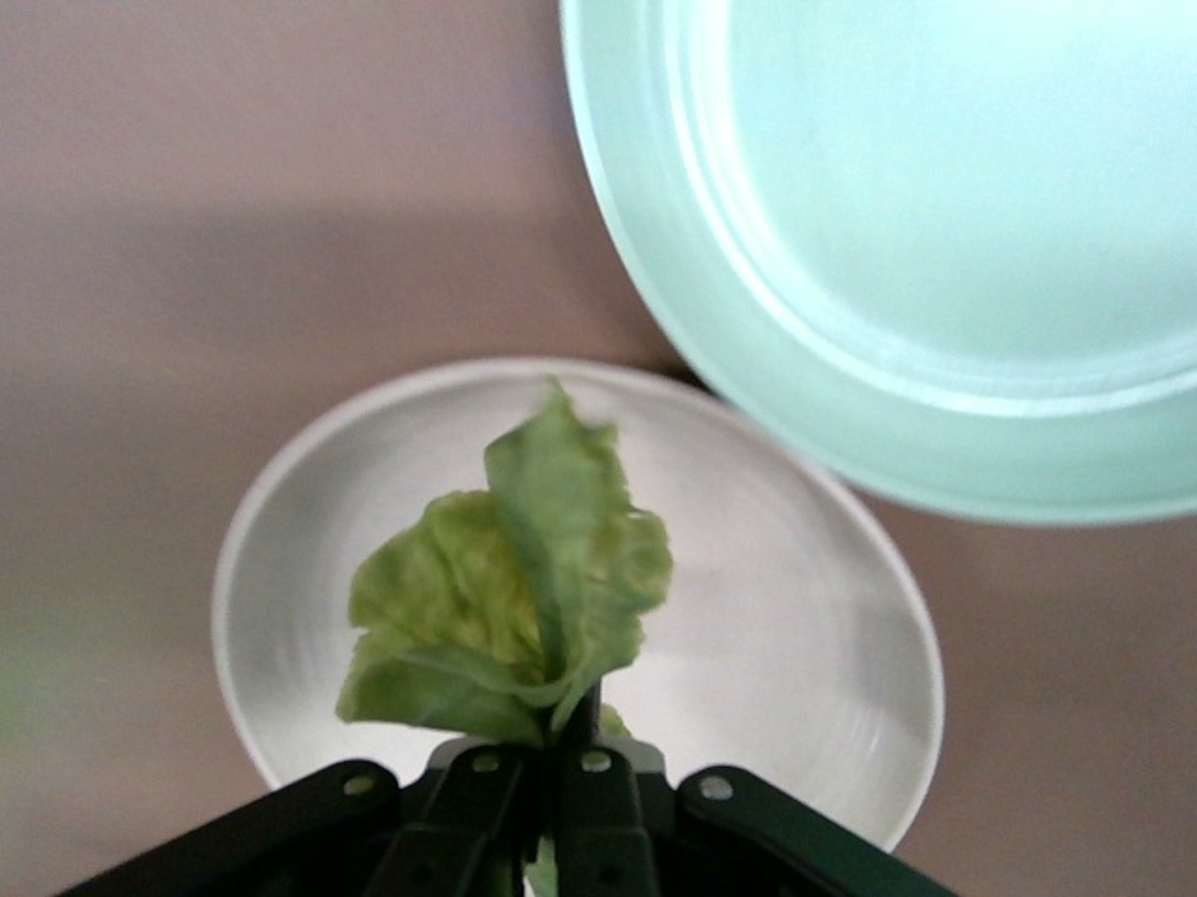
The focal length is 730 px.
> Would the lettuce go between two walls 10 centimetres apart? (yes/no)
yes
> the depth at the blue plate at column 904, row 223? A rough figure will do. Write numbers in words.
fifteen centimetres
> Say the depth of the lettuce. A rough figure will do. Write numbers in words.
fourteen centimetres
